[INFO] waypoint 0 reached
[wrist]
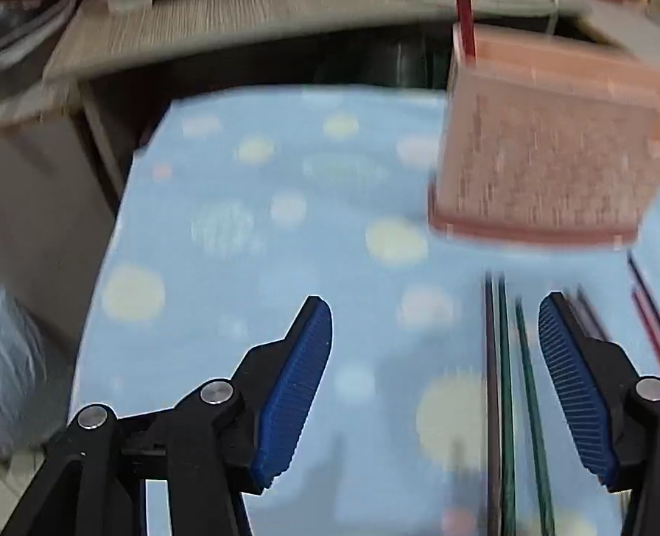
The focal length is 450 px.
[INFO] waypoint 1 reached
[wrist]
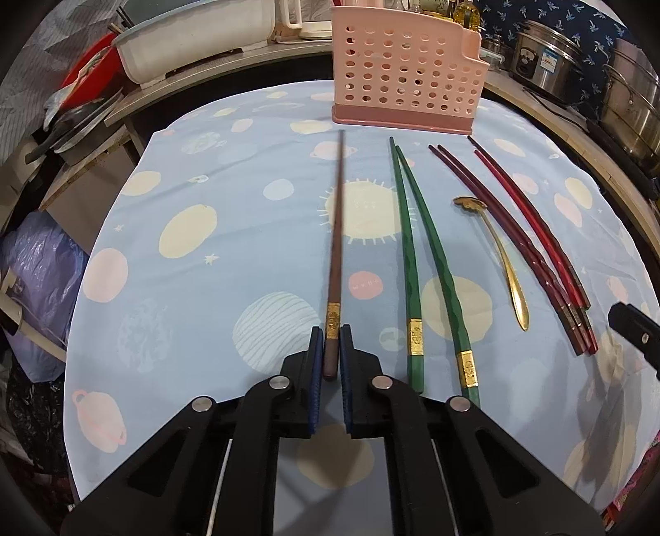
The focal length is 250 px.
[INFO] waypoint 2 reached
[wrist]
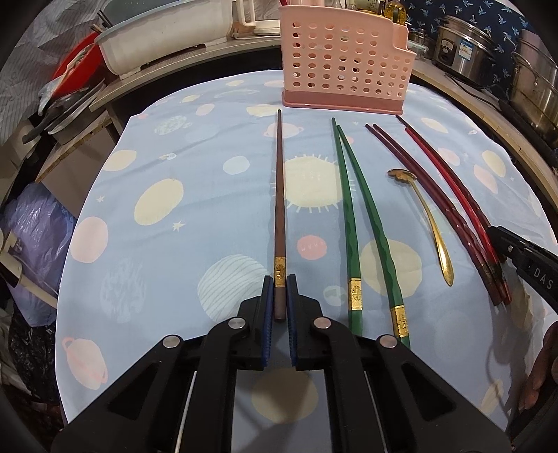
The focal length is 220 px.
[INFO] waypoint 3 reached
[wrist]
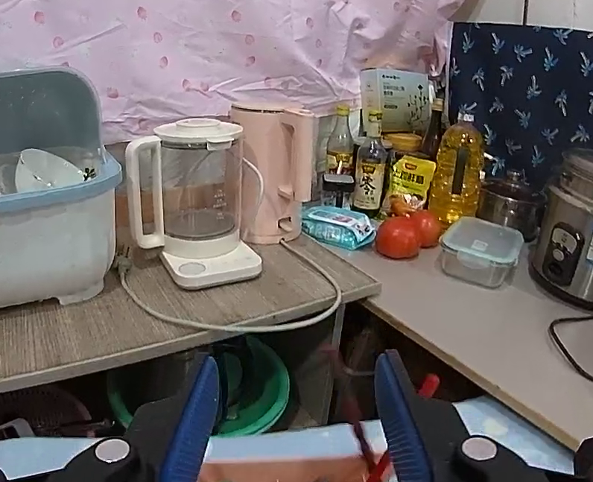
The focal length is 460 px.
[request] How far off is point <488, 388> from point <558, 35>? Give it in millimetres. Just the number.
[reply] 846
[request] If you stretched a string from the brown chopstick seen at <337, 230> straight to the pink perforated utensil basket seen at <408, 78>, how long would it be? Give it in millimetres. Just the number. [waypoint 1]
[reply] 201
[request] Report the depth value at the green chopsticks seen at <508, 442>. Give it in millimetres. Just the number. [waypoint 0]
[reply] 239
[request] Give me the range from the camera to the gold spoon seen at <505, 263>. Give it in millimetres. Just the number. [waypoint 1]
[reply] 145
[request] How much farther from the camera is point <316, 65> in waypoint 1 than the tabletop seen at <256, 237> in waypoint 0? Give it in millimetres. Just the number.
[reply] 125
